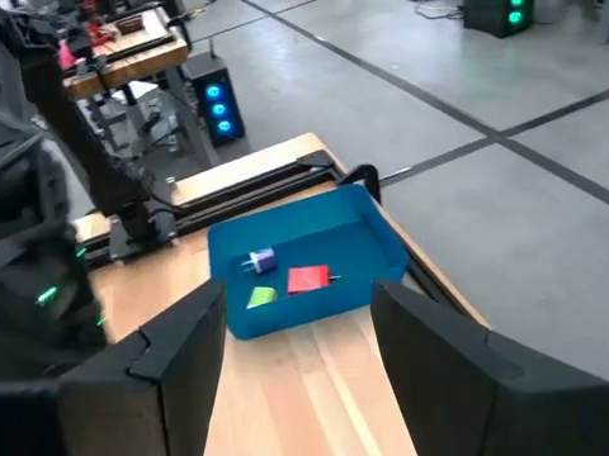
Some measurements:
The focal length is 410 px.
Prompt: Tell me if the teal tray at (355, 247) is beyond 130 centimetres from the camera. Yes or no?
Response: No

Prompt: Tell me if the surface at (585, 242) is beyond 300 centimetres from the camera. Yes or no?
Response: No

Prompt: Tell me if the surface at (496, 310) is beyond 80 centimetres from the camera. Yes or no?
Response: Yes

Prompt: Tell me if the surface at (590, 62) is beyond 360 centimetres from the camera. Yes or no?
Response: No

